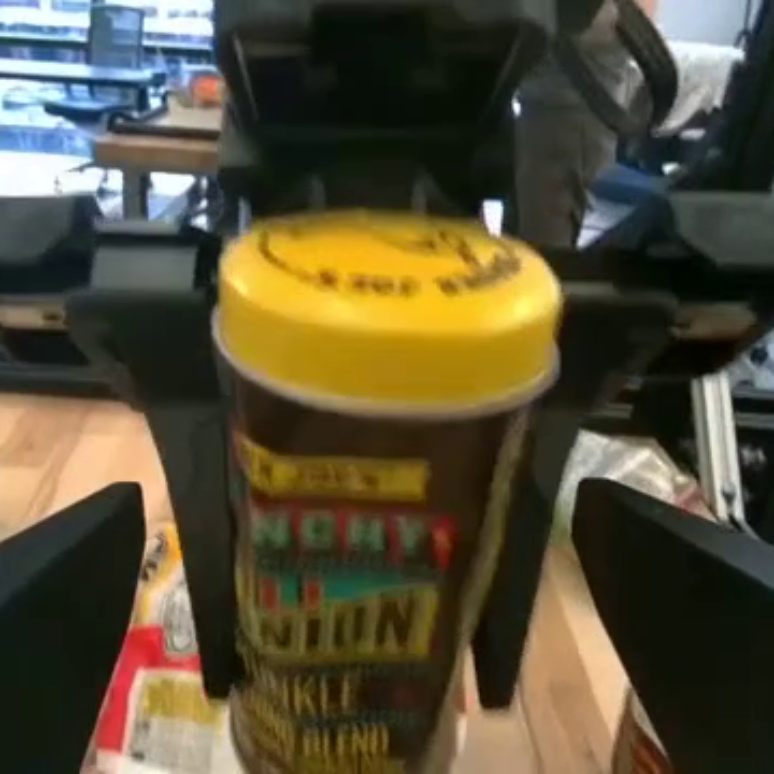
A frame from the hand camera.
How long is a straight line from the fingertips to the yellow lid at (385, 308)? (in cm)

approx 4.0 centimeters

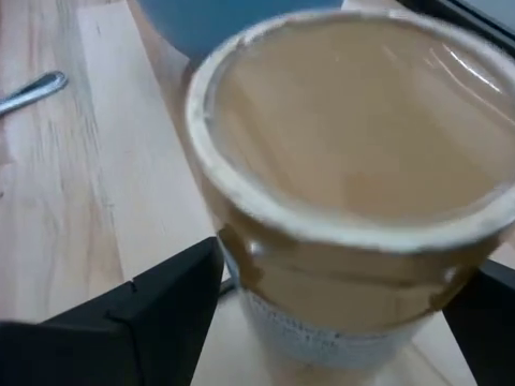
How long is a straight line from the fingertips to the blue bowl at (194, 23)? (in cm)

approx 15.3 centimeters

